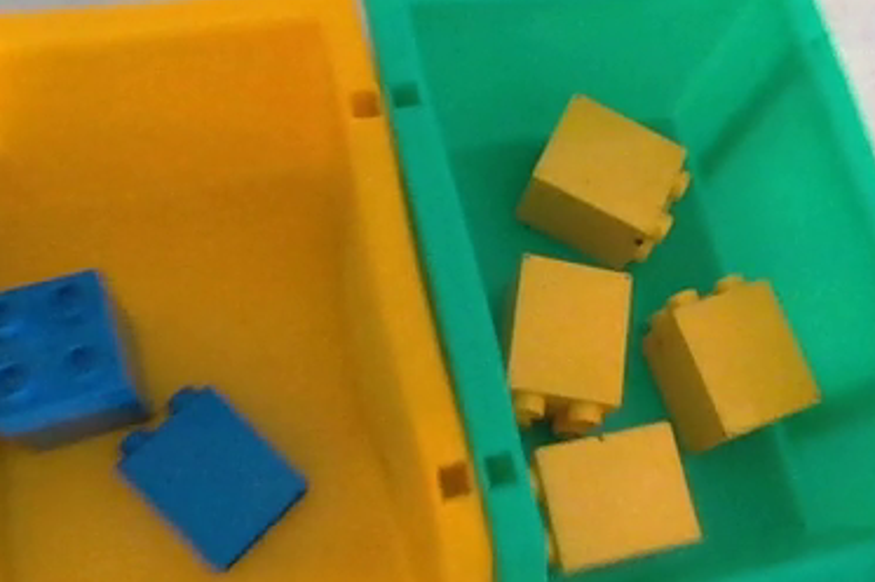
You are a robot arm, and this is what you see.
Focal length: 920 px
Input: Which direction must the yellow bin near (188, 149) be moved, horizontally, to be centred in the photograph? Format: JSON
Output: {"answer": "right"}
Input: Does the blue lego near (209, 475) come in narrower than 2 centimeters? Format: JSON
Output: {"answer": false}
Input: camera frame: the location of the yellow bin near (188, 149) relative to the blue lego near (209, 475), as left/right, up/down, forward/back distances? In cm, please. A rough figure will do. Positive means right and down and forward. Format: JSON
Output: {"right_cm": -1, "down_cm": -9, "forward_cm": 2}
